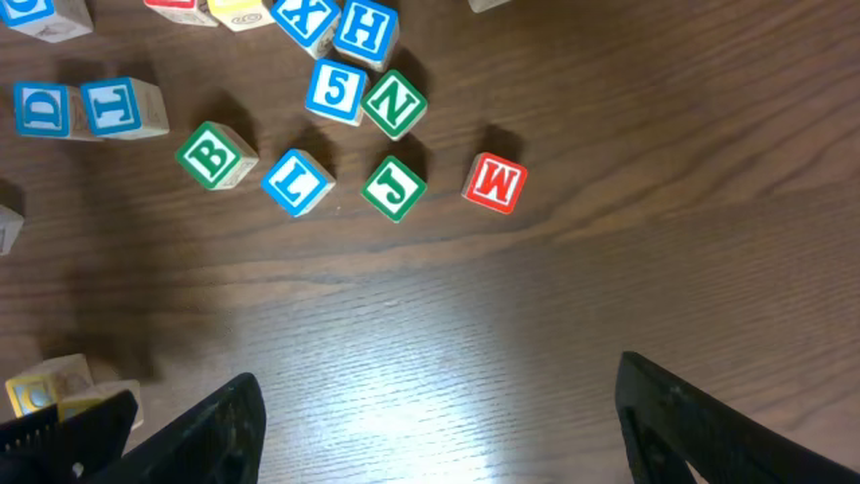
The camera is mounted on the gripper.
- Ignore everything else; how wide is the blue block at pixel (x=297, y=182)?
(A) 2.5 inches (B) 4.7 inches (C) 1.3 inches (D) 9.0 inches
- C
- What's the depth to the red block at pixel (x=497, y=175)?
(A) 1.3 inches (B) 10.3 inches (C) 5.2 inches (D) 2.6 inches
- B
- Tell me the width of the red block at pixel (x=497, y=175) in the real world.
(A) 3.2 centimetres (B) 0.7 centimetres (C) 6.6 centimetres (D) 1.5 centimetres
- A
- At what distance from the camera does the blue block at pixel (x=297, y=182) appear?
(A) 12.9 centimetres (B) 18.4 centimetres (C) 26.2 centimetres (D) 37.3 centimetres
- C
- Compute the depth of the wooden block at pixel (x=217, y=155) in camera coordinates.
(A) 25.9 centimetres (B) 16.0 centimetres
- A
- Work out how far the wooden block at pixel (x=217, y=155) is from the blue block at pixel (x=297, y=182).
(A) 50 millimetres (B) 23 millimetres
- A
